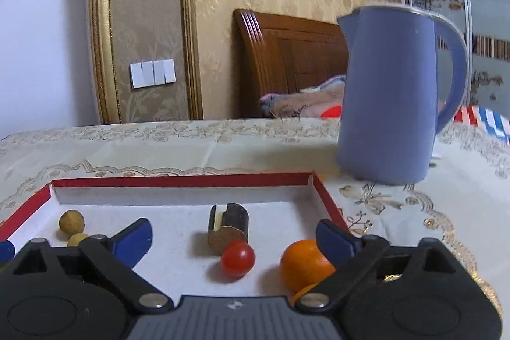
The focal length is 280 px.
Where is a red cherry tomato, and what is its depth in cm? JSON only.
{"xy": [238, 258], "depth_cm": 19.3}
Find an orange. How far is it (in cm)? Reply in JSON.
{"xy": [304, 266], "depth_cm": 17.4}
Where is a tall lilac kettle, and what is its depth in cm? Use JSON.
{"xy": [392, 121], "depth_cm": 30.2}
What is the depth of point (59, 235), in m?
0.243
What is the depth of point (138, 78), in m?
0.918
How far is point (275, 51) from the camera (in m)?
1.225
